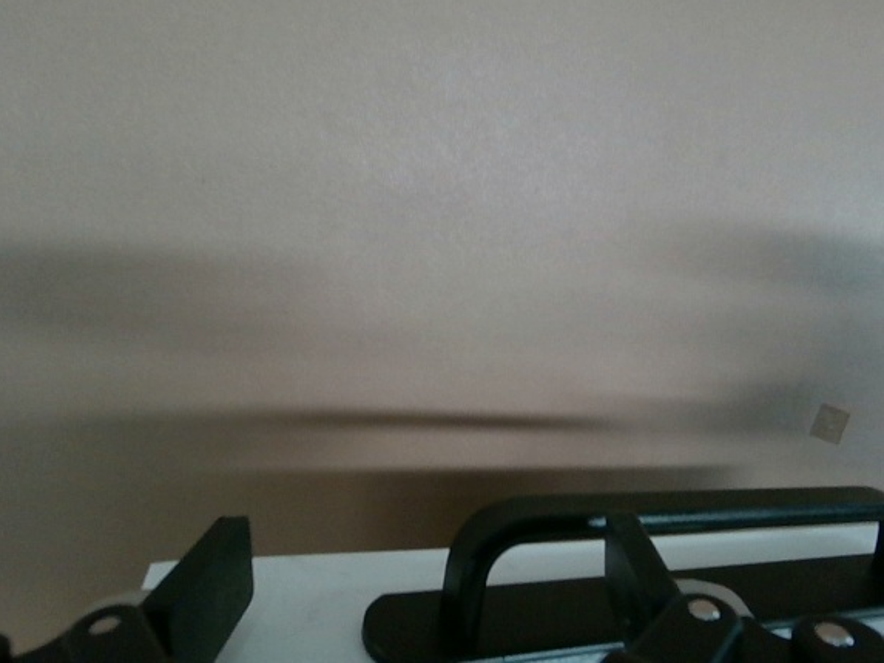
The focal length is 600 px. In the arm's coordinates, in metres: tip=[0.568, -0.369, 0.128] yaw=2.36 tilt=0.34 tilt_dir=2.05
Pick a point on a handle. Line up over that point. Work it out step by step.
Handle: at (511, 523)
Going straight down, the gripper lands at: (360, 381)
Gap right in the picture ~ 0.027 m
Gap up in the picture ~ -0.010 m
Picture right, in the arm's axes = (cos(yaw), sin(yaw)) = (cos(2.36), sin(2.36)) = (-0.710, 0.704)
Picture up, in the arm's axes = (-sin(yaw), cos(yaw)) = (-0.704, -0.710)
Move = gap right * picture right + gap up * picture up = 0.027 * (-0.710, 0.704) + (-0.010) * (-0.704, -0.710) = (-0.012, 0.026) m
Target = tip + move = (0.568, -0.369) + (-0.012, 0.026) = (0.556, -0.343) m
Length of the move = sqrt((-0.012)**2 + 0.026**2) = 0.029 m
Lined up to begin with (within 0.02 m)? 0.029 >= 0.02, so no
